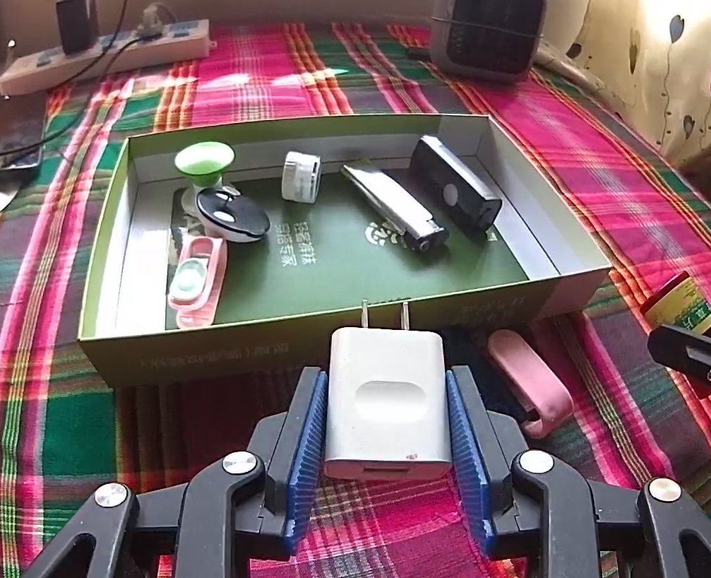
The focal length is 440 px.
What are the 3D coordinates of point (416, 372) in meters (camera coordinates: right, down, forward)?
(0.016, 0.022, 0.115)

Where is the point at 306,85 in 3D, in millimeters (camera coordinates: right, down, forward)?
(-47, -183, 362)

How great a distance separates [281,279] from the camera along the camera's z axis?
21.1 cm

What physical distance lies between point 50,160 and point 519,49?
45.2cm

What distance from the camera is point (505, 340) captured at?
0.18m

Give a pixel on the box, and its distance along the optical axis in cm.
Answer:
(241, 344), 15.8 cm

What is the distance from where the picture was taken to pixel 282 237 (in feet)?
0.75

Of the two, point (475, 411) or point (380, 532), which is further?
point (380, 532)

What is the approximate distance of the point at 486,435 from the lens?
87 mm

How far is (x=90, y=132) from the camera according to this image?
0.948 ft

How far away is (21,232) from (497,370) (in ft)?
0.93

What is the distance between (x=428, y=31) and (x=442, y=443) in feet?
1.92

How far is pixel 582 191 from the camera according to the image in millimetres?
300

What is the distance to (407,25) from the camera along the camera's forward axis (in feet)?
1.75

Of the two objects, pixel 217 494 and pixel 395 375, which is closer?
pixel 217 494

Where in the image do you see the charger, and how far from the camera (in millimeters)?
(385,409), 108 millimeters

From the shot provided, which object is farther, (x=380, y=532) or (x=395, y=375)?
(x=380, y=532)

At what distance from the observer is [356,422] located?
10.6 cm

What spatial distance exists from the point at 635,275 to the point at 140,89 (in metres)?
0.43
